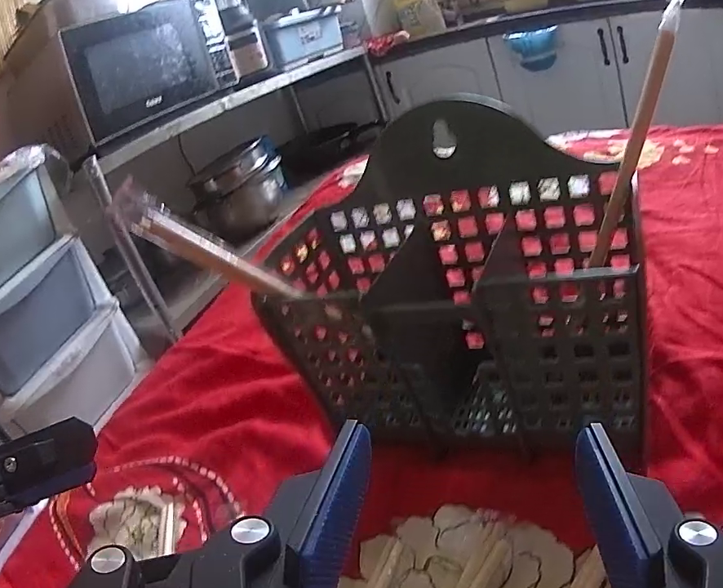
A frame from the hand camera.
Of the microwave @ (139,69) and the point at (503,414), is the latter farther from the camera?
Answer: nope
How much more depth does the point at (413,10) have than the point at (718,35) (centimetres)?
Answer: approximately 75.8 centimeters
Depth reading at the point at (645,36) (centimetres)?
Answer: approximately 123.8 centimeters
Which is closer to the camera if you compare the point at (356,407) and the point at (688,496)?
Answer: the point at (688,496)
From the viewpoint of this shot, is the point at (162,534) under 69 centimeters away?
Answer: yep
Give the 3D distance separating the point at (162,534) and the point at (413,10). I need it in centimetres.
Answer: approximately 210.2 centimeters
